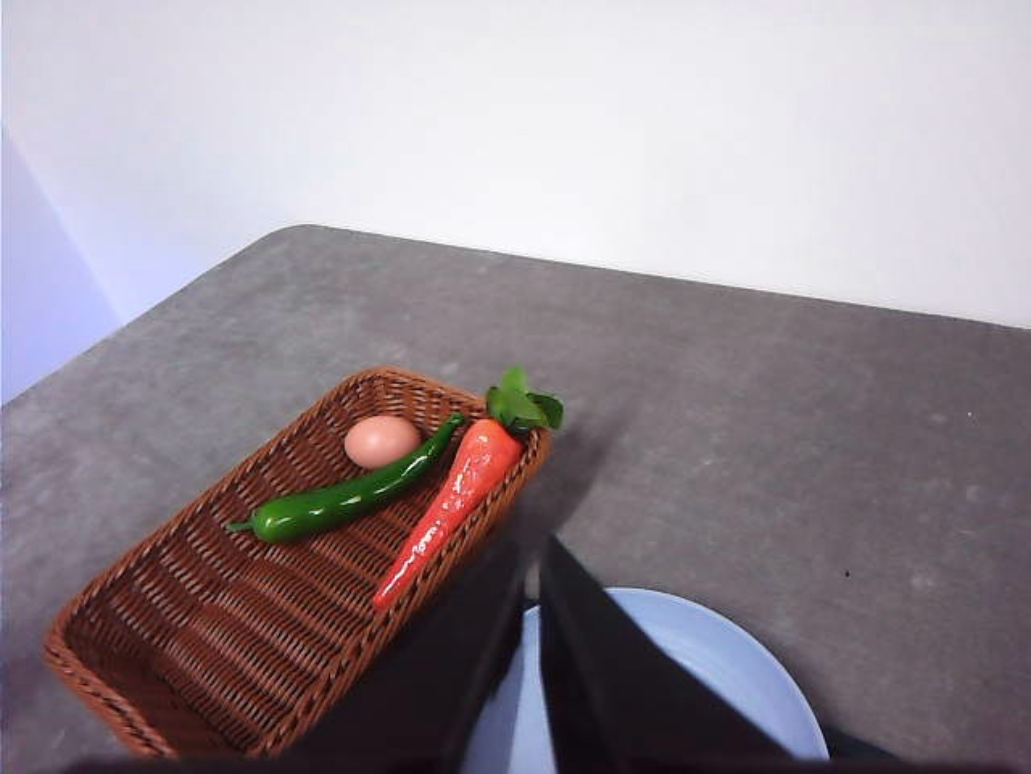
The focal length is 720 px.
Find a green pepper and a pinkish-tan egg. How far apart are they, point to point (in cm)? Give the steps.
Green pepper: at (292, 516), depth ≈ 49.4 cm
Pinkish-tan egg: at (377, 442), depth ≈ 53.3 cm
Gap across the image ≈ 6.8 cm
Depth gap = 53.3 − 49.4 = 3.9 cm
Total distance = √(gap across the image² + depth gap²) = √(6.8² + 3.9²) = 7.8 cm
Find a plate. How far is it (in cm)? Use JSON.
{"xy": [725, 657], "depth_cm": 39.4}
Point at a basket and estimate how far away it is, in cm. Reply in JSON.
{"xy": [216, 640], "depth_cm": 46.3}
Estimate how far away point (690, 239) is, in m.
0.711
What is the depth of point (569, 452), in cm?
56.7
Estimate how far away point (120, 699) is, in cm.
38.2
